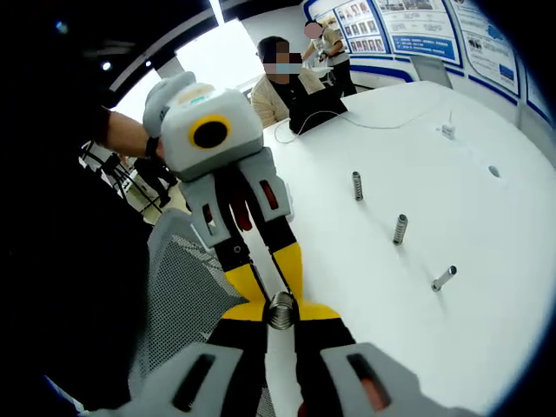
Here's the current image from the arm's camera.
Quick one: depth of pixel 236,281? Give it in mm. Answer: 123
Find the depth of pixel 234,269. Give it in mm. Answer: 124
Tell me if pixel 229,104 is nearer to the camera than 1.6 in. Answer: no
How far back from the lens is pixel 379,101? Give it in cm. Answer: 54.9
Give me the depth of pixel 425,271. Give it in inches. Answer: 7.3
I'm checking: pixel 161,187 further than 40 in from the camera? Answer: yes
